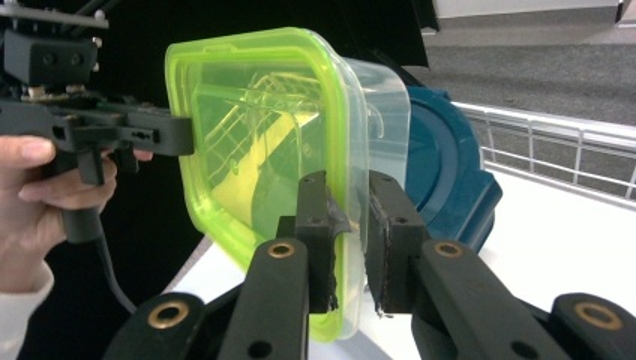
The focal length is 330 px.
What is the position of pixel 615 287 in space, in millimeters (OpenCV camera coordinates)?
(291, 105, 317)

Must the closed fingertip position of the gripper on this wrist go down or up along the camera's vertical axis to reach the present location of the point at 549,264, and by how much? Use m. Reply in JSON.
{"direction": "down", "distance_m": 0.086}

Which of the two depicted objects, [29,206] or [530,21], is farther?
[530,21]

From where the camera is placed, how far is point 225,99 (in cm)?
17.1

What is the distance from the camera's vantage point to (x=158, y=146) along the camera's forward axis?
0.197 m

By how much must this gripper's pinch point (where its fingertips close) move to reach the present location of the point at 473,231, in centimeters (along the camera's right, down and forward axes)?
(6.6, 1.9, 4.4)

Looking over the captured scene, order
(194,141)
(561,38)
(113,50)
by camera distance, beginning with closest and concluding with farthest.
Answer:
(194,141) < (113,50) < (561,38)

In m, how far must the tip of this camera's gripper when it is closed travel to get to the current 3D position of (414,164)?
0.090

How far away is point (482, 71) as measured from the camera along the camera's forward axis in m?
1.531

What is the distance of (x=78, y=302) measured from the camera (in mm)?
1134

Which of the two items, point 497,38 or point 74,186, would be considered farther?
point 497,38

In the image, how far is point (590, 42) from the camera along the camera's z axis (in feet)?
4.462

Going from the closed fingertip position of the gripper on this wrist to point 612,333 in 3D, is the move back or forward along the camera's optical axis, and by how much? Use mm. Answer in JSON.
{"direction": "back", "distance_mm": 65}

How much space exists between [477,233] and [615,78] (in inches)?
60.32

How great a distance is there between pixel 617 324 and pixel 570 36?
1.862 m

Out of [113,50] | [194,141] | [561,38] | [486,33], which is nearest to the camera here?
[194,141]

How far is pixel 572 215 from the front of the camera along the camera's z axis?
0.375m

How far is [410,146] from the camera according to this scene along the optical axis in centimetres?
19.8

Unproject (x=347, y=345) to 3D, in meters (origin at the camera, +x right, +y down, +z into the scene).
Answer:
(0.037, 0.208, 0.406)

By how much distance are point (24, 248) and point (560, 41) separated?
6.182ft

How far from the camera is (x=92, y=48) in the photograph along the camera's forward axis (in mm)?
242

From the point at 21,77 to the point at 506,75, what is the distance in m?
1.665

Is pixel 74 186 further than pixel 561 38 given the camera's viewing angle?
No

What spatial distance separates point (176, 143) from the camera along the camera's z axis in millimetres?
195

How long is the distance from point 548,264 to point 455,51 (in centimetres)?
162.2

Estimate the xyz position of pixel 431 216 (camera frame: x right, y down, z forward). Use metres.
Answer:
(0.057, 0.019, 0.163)

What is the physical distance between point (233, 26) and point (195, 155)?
44.12 inches
